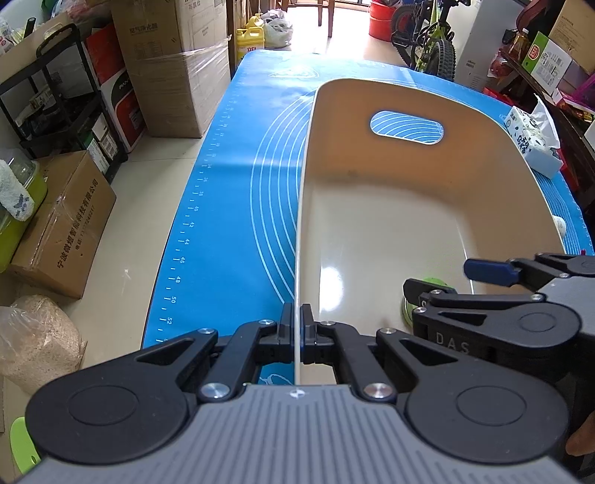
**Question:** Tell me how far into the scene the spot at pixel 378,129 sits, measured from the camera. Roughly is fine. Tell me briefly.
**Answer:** Estimated at 355 millimeters.

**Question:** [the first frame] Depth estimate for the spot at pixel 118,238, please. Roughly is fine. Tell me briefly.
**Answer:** It's roughly 746 millimeters from the lens.

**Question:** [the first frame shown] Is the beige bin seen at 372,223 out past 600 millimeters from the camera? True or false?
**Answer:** False

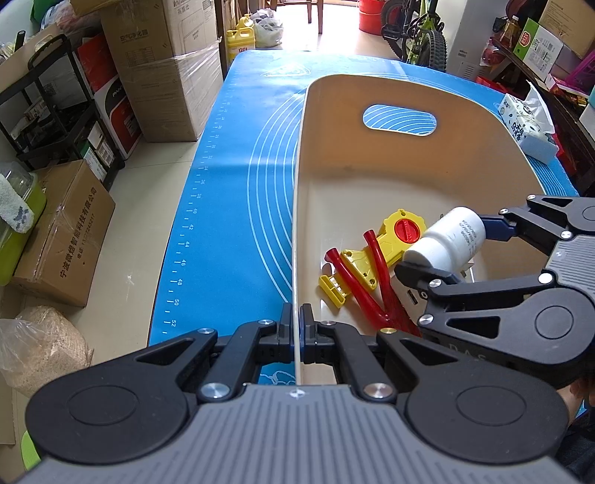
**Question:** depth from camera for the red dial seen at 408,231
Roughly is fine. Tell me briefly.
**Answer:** 241 millimeters from the camera.

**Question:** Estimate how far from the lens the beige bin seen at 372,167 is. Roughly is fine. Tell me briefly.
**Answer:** I'd estimate 295 millimeters.

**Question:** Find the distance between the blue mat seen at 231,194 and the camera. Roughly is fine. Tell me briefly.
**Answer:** About 289 millimeters.

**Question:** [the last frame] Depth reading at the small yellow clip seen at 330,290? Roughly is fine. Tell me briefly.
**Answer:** Close to 220 millimeters.

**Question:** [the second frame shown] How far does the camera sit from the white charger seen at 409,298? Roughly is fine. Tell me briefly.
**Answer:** It's about 195 millimeters away.

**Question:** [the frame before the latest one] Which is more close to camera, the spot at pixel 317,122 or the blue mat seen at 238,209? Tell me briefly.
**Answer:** Looks like the spot at pixel 317,122.

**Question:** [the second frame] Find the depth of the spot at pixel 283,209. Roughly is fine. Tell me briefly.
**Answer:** 281 millimeters or so.

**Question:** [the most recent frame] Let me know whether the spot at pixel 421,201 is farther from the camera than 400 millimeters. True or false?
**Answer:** False

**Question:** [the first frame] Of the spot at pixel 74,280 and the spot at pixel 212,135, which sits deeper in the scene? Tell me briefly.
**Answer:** The spot at pixel 74,280 is farther.

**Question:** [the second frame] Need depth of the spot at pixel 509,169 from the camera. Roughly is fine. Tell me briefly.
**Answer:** 198 millimeters or so.

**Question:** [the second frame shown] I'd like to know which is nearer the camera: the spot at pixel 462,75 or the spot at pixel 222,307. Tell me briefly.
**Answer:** I'd say the spot at pixel 222,307.

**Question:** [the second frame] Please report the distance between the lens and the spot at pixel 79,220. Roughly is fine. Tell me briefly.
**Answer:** Depth: 618 millimeters.

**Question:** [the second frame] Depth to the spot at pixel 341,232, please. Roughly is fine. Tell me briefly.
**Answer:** That's 267 millimeters.

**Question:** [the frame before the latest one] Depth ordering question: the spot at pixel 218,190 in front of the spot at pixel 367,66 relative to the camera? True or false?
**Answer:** True

